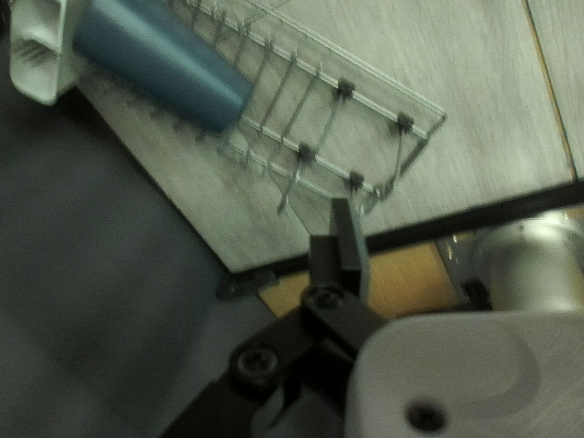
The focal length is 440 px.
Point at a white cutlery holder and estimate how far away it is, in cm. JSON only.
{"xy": [37, 55], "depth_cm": 37.3}
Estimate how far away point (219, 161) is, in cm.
54.6
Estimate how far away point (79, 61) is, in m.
0.391
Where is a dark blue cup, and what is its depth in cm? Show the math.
Pixel: (158, 58)
Edge pixels: (145, 93), (186, 25)
Span in pixels = sqrt((186 - 145)**2 + (93 - 25)**2) = 79 px
Physical span ~ 7.0 cm
Distance = focal length * physical span / span in pixels = 440 * 7.0 / 79 = 39.0 cm
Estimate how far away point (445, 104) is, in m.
0.438
